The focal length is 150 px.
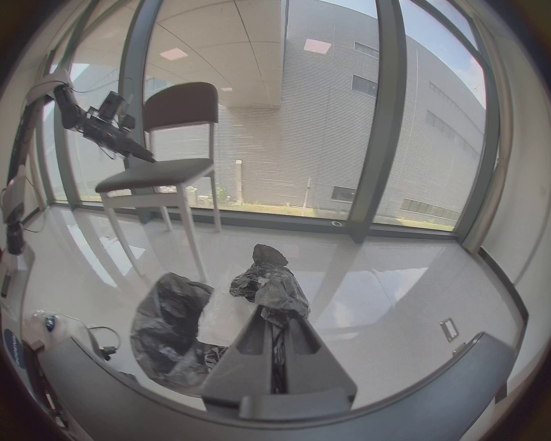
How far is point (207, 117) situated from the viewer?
0.54 m

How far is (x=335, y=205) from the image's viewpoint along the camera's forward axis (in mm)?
938

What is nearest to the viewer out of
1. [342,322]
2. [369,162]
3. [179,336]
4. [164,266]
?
[179,336]

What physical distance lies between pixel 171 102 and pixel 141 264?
2.584 ft

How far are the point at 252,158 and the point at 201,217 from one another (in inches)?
19.58

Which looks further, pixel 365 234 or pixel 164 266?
pixel 365 234

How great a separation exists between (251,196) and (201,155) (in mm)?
399

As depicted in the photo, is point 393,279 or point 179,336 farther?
point 393,279

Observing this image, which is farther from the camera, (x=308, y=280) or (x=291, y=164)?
(x=291, y=164)

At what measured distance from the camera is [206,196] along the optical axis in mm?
921

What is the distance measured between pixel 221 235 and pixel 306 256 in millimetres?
500

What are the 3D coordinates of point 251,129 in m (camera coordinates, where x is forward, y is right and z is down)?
(0.727, -0.128, -0.502)

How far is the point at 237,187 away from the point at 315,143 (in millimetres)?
536

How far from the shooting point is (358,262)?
2.379 ft

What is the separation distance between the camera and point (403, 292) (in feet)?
1.77

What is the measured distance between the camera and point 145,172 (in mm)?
365

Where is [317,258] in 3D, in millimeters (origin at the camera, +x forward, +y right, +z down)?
(741, 222, 198)

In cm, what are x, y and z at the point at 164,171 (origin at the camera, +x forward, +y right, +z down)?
(36.8, -33.1, -14.8)

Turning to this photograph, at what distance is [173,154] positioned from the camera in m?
0.77

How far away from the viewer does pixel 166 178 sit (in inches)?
12.84

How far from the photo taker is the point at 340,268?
68.8 cm

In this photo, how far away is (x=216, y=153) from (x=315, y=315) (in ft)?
3.11

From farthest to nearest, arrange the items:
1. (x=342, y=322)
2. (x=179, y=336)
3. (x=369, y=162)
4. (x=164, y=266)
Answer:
(x=369, y=162), (x=164, y=266), (x=342, y=322), (x=179, y=336)
